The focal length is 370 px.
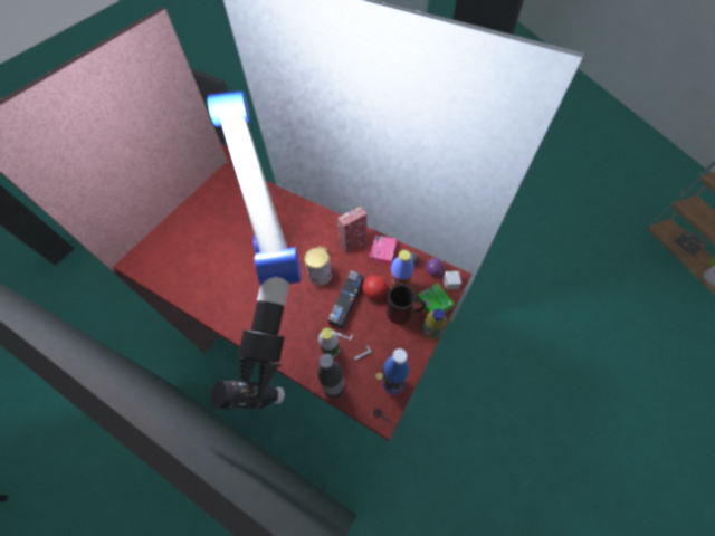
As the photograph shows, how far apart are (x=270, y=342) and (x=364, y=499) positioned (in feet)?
4.25

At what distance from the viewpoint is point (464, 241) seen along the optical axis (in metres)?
1.48

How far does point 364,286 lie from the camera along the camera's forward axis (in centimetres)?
112.4

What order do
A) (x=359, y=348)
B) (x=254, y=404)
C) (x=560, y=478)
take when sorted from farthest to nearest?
(x=560, y=478)
(x=359, y=348)
(x=254, y=404)

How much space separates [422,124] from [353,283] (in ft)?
1.77

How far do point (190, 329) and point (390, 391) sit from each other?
3.844ft

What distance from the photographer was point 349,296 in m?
1.12

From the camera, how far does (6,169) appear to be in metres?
0.87

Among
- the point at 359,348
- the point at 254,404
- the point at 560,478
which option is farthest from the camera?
the point at 560,478

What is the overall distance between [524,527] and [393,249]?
1.32 m

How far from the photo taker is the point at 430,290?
113.7cm

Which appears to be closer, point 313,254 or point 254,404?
point 254,404

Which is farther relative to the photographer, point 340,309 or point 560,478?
point 560,478

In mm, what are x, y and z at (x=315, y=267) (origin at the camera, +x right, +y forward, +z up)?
(-123, 1096, 2)

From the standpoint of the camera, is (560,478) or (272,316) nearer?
(272,316)

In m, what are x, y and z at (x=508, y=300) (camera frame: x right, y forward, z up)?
(0.851, 2.099, -0.185)

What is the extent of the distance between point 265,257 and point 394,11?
0.73 meters

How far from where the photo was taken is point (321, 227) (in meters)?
1.31

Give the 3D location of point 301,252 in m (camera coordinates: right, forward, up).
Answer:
(-0.190, 1.255, 0.051)

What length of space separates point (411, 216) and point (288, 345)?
0.75 metres

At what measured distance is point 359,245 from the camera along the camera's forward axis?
49.30 inches

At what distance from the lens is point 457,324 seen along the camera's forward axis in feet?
6.66

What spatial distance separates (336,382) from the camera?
89.0 centimetres
